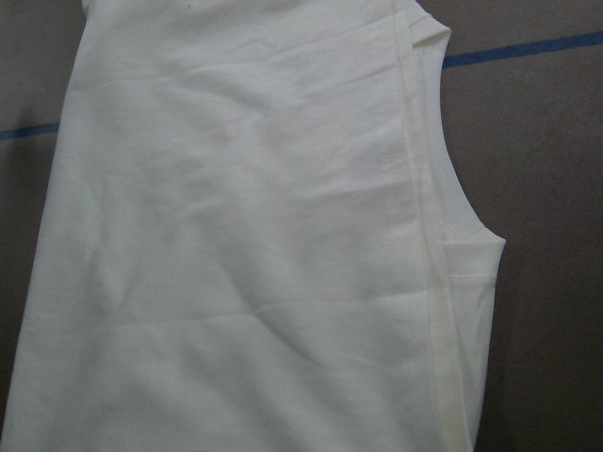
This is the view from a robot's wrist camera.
Could you figure out which of the surface at x=542, y=137 and the surface at x=13, y=345 is farther away? Answer: surface at x=13, y=345
So is the surface at x=124, y=431 further from the camera than 140 millimetres, would you say? Return a boolean. Answer: true
The surface at x=434, y=109 vs the surface at x=40, y=247, which is nearer the lens? Answer: surface at x=434, y=109
Where along the depth axis is the surface at x=398, y=186, counting from the camera, in millimetres? Answer: 283
